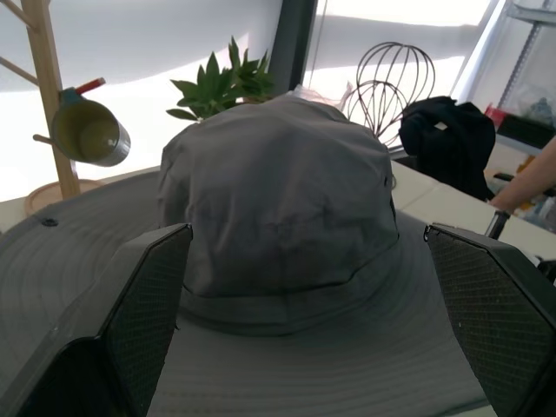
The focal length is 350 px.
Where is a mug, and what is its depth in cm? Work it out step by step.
Position in the image: (87, 134)
Endpoints: (56, 114), (126, 155)
Size in the image = sqrt((126 - 56)^2 + (155 - 114)^2) = 81 px
Actual size: about 10.6 cm
Depth = focal length * actual size / size in the image = 350 * 10.6 / 81 = 45.8 cm
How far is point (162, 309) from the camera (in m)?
0.08
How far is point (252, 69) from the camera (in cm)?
69.5
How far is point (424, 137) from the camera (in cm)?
102.6
